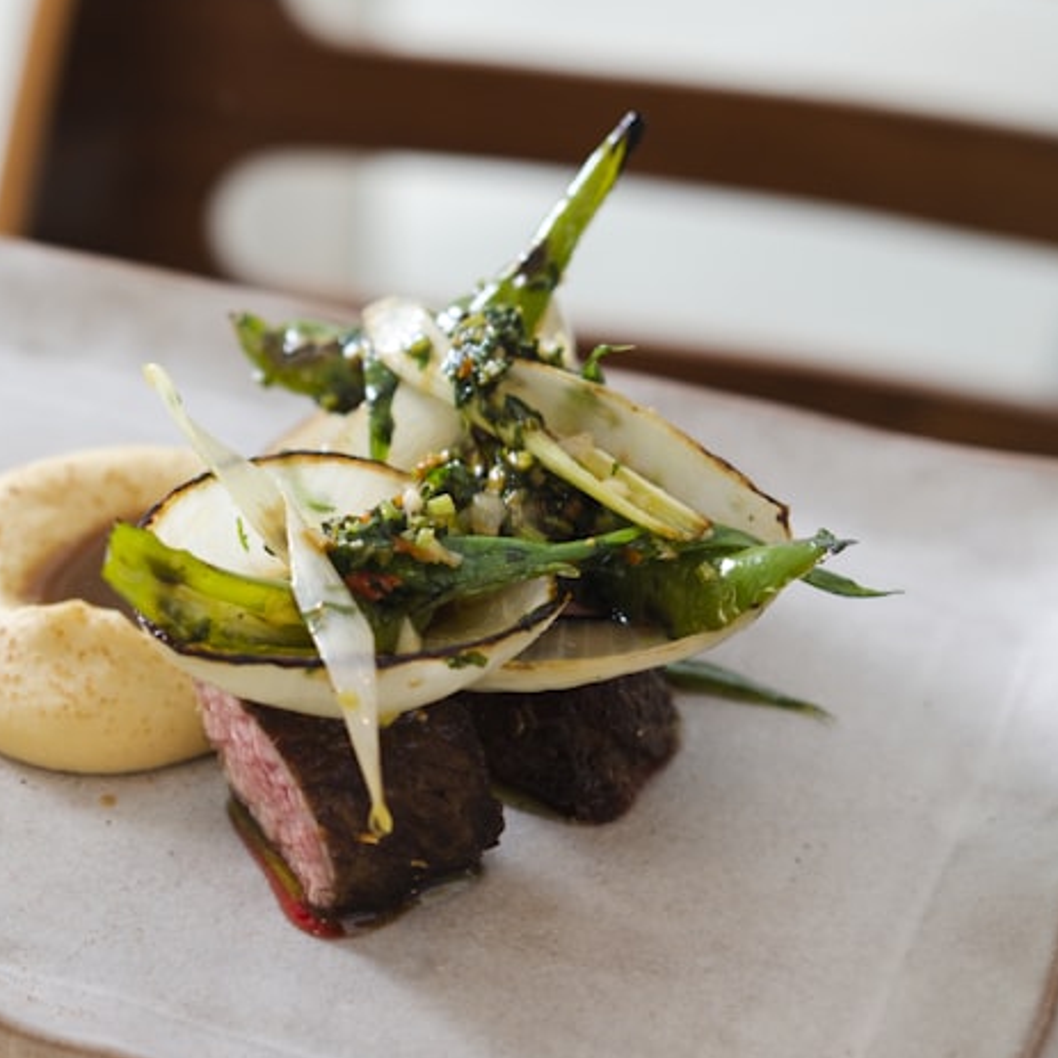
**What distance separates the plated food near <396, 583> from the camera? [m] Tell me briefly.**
0.459 m, roughly.

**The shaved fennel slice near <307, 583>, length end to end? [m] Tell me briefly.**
Maybe 0.072 m.

